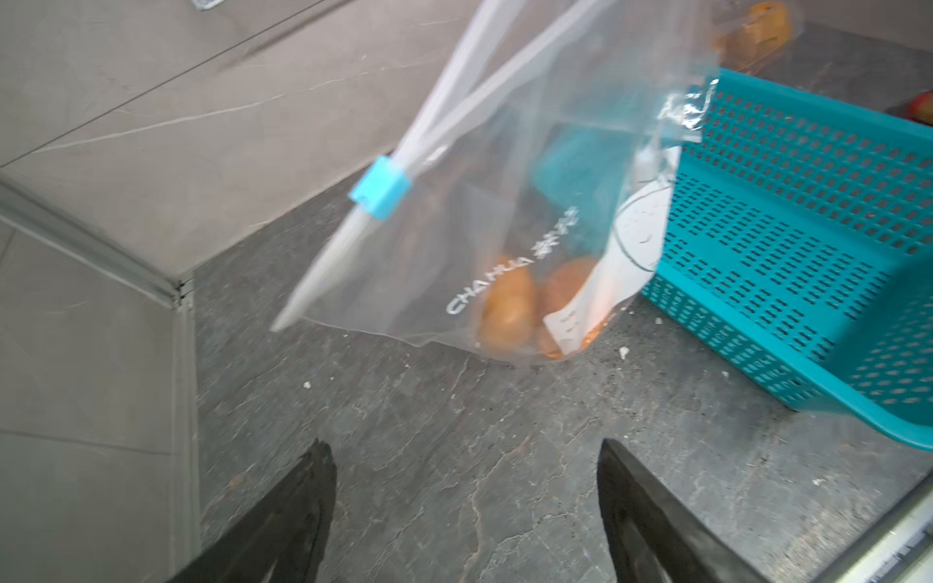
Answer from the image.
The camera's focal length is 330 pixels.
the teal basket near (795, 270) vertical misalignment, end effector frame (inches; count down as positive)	2.4
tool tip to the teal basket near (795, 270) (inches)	17.2
